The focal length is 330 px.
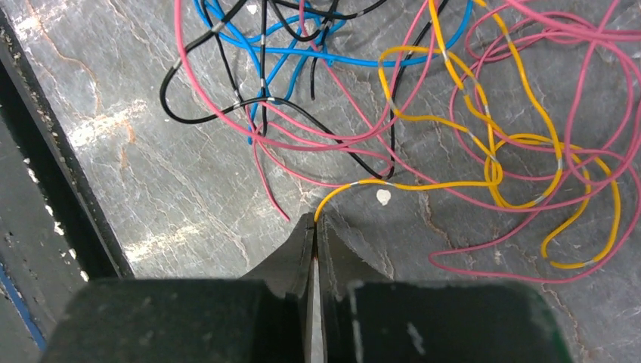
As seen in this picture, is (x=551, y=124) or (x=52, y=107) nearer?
(x=551, y=124)

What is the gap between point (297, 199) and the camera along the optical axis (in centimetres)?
15.4

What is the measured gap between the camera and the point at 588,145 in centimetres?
12.3

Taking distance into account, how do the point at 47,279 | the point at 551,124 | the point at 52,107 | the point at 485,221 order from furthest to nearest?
1. the point at 47,279
2. the point at 52,107
3. the point at 485,221
4. the point at 551,124

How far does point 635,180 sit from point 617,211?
1.4 centimetres

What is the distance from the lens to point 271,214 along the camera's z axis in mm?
159

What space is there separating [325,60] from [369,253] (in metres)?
0.089

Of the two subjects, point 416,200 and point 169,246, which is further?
point 169,246

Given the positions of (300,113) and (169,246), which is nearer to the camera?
(300,113)

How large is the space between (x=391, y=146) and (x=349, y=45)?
4.5 cm

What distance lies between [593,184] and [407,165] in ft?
0.216

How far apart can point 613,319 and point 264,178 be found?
0.162 metres

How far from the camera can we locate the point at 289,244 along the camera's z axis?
4.11 inches

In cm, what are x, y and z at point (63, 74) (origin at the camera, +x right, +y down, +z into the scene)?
(-13.1, -5.5, 16.6)

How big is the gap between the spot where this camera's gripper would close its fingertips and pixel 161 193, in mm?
85

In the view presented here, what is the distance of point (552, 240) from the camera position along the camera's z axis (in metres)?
0.134

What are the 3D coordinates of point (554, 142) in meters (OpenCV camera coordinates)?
(0.087, -0.015, 0.120)

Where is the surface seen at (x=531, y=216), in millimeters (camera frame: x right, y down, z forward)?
(87, 14, 133)

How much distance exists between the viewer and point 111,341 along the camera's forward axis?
3.0 cm

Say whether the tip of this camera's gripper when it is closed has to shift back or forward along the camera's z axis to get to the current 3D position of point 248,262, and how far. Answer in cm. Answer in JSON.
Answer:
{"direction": "forward", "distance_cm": 1.9}

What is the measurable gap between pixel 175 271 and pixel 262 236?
0.059 meters

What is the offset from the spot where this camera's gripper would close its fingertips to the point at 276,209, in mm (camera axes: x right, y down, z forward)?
(-19, -4, 9)

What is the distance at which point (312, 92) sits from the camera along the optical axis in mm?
141

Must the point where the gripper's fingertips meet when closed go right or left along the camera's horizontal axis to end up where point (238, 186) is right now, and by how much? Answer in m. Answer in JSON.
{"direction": "left", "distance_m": 0.038}

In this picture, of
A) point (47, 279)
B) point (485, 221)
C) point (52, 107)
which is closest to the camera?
point (485, 221)

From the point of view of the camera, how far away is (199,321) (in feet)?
0.103

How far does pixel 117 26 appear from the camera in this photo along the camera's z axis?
0.154m
